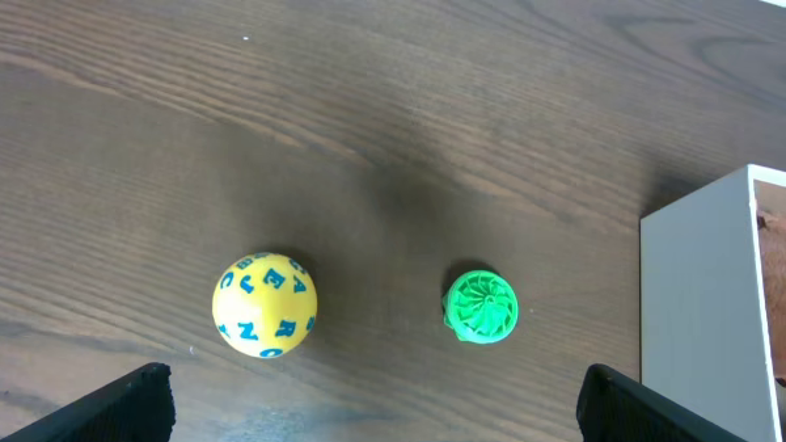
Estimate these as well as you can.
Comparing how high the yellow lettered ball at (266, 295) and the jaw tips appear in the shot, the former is higher.
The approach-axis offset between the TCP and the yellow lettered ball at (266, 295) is 138 millimetres.
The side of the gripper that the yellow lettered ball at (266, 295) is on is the left.
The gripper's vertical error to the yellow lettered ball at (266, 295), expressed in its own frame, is 68 millimetres down.
